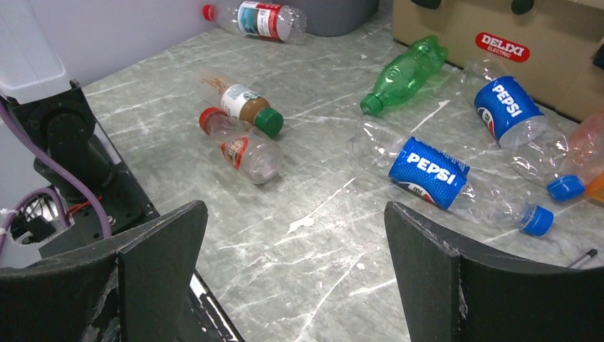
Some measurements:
<question>A person stands in front of the camera, facing it. Which of their hands, right or left, is nearer to the tan toolbox seen at (546, 40)? Return JSON.</question>
<answer>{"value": "left"}</answer>
<question>Would the blue cap seen at (567, 188) survive a crop that discards everything to the right of the gripper? Return JSON.</question>
<answer>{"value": "no"}</answer>
<question>Imagine arms parked at each side of the frame. Which arm, left or right, would need to stretch more to reach the blue cap seen at (567, 188)? Return JSON.</question>
<answer>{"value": "left"}</answer>
